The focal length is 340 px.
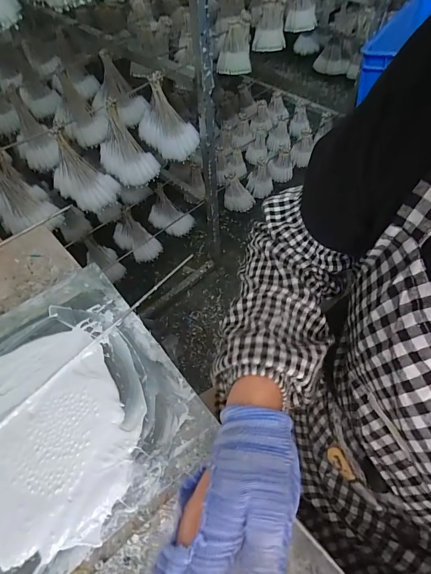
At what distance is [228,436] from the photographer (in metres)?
0.24

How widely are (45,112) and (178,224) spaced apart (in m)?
0.53

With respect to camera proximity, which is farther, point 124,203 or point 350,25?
point 350,25

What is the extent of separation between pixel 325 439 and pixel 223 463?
0.871ft

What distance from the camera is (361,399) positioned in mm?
338

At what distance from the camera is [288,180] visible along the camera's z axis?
1.38 m

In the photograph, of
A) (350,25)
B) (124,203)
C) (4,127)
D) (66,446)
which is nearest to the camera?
(66,446)

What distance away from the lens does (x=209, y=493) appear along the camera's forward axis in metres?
0.21

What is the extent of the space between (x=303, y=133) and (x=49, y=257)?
3.570 ft

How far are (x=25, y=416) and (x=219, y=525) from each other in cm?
33.2

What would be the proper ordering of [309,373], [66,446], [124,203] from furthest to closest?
[124,203] > [66,446] > [309,373]

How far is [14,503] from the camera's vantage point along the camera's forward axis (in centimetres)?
37.4

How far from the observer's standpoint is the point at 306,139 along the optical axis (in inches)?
51.32

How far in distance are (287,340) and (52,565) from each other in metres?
0.33

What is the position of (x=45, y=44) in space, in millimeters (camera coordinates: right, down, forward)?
(-584, -834, 1194)

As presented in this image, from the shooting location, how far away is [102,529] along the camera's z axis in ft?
1.18

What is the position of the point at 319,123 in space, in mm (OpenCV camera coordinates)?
(409, -643, 1357)

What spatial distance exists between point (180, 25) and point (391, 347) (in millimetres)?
1315

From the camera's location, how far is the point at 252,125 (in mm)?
1457

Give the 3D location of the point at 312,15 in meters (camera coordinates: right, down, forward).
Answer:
(0.319, -0.896, 1.146)

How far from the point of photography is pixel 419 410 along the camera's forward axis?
0.23 metres

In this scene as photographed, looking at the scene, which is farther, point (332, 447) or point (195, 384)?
point (195, 384)
